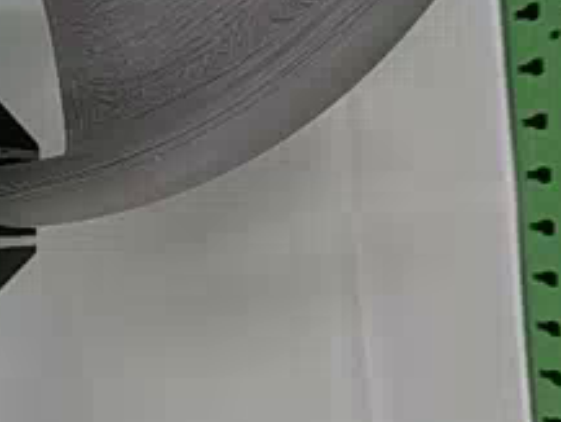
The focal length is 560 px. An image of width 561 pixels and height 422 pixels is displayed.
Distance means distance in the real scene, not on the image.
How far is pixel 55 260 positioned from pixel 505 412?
466mm

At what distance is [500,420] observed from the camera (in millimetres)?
565

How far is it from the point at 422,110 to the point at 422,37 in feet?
0.20

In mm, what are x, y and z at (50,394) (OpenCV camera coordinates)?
(-135, 108, 324)

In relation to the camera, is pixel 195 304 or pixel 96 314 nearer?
pixel 96 314

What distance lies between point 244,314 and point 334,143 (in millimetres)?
146

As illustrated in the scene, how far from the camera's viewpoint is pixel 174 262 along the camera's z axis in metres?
0.36

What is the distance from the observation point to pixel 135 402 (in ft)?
1.16

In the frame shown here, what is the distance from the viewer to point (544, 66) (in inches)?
20.05

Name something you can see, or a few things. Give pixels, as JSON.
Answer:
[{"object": "wheel", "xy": [228, 143]}]

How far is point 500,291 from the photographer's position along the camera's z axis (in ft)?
1.81

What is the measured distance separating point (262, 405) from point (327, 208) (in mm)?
153

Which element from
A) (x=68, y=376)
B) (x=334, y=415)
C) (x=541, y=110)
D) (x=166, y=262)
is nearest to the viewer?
(x=68, y=376)

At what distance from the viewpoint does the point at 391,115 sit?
46.2 cm

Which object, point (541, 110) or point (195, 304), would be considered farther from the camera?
point (541, 110)

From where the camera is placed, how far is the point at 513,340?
1.864 feet

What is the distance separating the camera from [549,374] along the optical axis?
0.56 meters

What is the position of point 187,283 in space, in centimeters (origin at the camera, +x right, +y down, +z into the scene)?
(-6.2, 4.8, 36.8)
